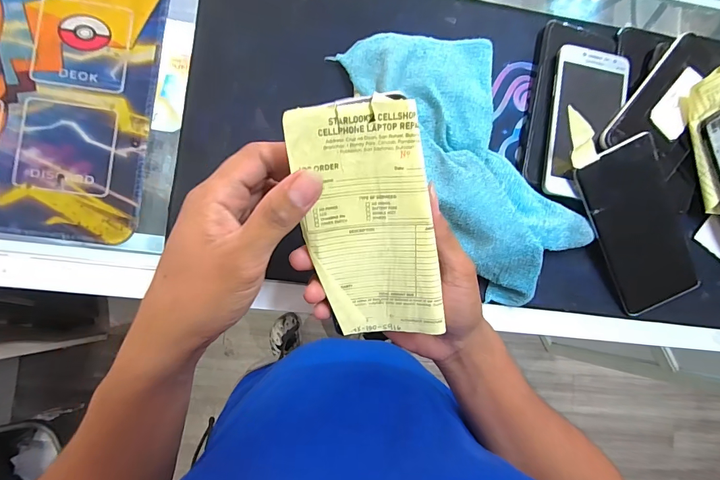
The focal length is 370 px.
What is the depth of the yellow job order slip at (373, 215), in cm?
23.9
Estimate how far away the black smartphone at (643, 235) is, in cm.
34.2
